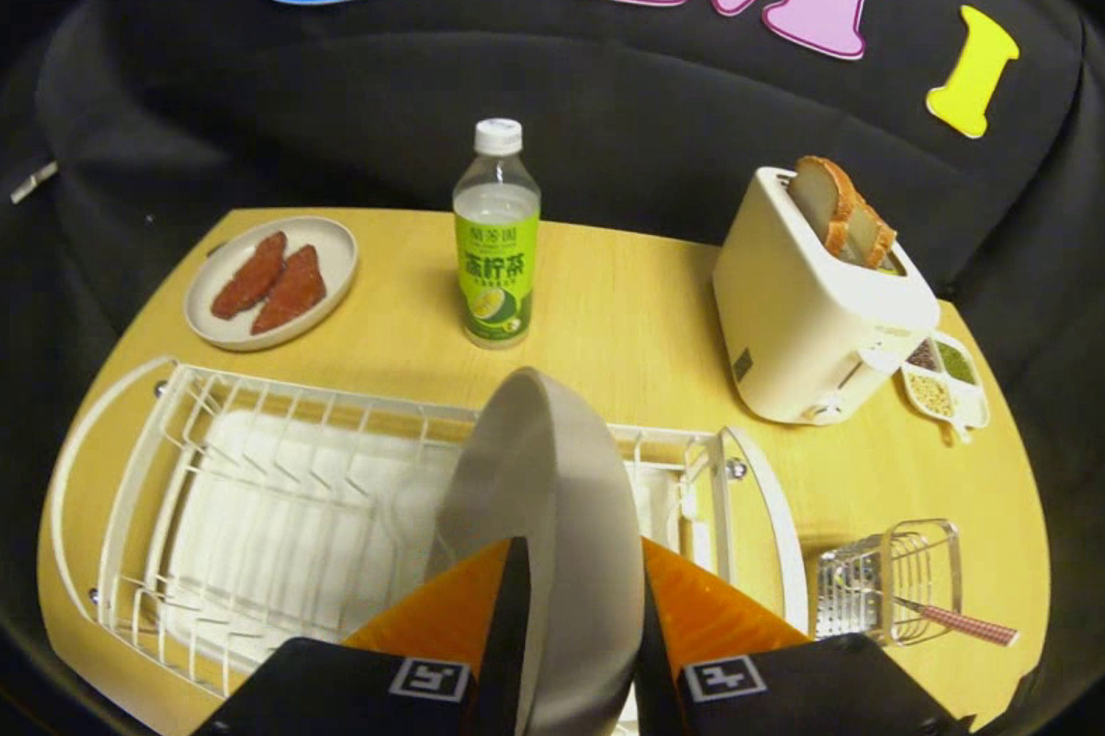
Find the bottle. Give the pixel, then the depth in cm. (497, 237), 28.9 centimetres
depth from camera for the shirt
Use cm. I can't tell, because I don't see any shirt.
